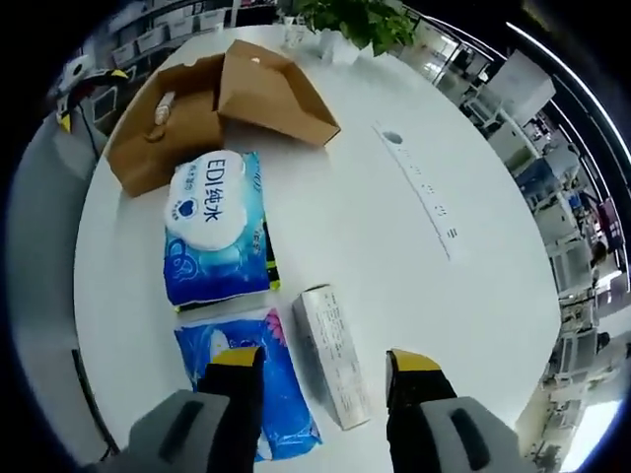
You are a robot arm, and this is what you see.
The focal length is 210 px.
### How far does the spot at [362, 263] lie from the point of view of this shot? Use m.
0.235 metres

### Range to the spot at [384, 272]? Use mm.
238 millimetres

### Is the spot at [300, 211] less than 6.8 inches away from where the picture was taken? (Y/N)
N

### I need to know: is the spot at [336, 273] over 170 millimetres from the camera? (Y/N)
Y

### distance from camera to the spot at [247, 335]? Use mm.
133 millimetres

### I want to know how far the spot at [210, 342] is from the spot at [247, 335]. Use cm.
2.9 centimetres

